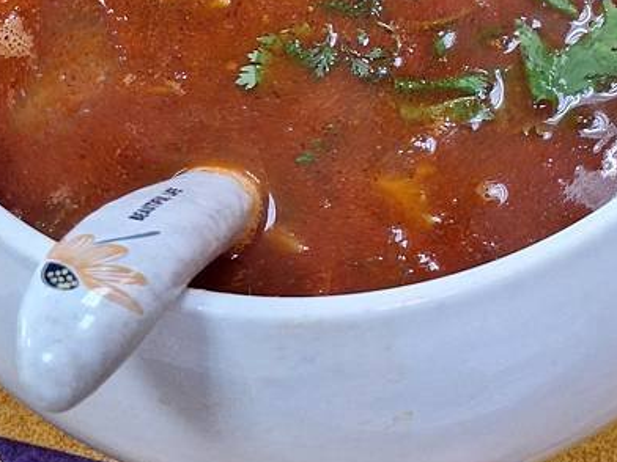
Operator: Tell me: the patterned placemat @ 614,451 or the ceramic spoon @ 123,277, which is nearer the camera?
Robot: the ceramic spoon
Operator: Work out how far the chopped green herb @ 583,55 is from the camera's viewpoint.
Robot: around 497 mm
